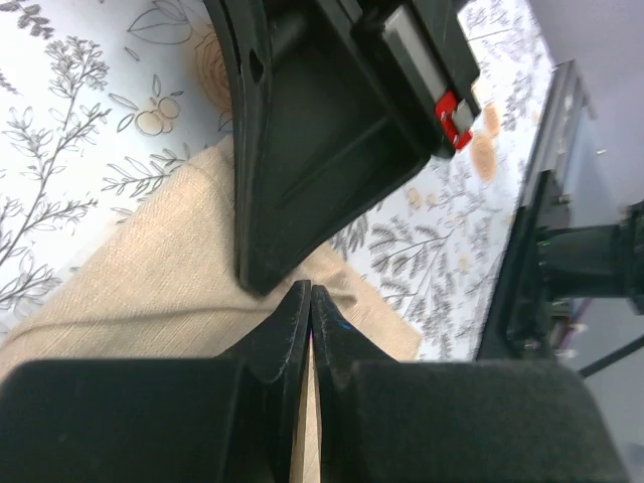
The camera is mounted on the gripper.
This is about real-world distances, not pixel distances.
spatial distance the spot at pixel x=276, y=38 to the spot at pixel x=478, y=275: 9 inches
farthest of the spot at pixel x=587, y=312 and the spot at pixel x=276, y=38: the spot at pixel x=587, y=312
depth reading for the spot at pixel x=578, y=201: 18 inches
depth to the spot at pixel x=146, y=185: 6 inches
